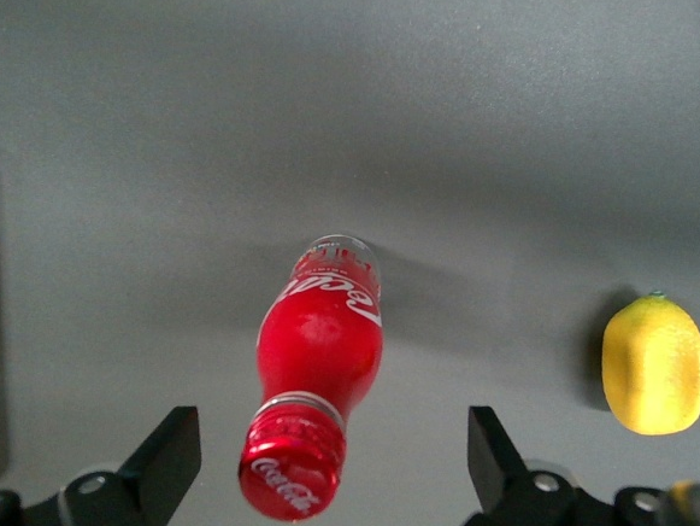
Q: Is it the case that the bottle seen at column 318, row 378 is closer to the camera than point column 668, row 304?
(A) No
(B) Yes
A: B
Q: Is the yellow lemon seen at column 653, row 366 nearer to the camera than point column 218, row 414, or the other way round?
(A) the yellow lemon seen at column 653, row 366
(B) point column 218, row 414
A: A
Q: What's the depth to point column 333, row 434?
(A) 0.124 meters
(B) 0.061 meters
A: A
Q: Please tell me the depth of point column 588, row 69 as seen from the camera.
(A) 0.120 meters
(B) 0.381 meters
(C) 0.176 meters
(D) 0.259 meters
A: D
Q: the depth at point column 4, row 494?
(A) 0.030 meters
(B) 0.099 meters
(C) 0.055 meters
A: B
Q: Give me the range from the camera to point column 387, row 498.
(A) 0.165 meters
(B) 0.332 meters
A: B
